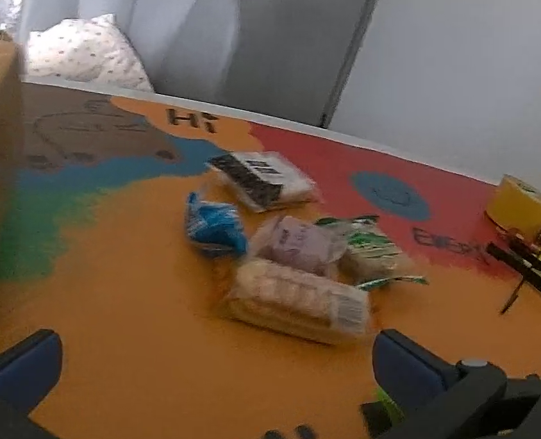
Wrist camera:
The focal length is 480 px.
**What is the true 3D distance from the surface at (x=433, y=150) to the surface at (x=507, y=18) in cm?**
~48.5 cm.

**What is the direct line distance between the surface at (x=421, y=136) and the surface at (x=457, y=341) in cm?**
~129.0 cm.

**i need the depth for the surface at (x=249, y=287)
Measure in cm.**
~27.6 cm.

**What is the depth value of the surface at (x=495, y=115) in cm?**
~118.8 cm.

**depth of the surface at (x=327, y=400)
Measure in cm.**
~25.1 cm.

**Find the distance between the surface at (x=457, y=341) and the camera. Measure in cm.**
~33.3 cm.

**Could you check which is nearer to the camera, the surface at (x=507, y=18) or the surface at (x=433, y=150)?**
The surface at (x=507, y=18).

